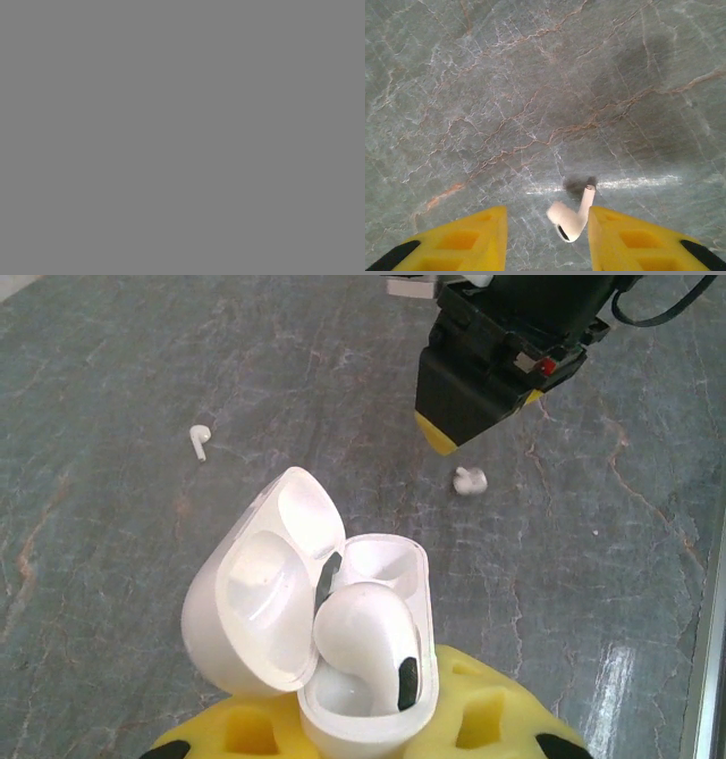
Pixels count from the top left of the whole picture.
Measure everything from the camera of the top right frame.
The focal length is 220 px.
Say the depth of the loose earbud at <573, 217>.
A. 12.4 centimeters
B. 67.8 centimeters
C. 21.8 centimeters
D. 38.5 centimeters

A

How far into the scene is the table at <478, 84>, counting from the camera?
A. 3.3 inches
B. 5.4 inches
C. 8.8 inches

B

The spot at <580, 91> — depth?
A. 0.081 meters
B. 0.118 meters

B

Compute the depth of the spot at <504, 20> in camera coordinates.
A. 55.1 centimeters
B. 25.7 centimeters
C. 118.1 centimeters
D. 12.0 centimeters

D

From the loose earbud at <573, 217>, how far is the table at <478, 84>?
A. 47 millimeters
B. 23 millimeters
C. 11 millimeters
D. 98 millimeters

D

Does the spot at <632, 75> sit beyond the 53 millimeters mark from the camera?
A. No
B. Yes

B

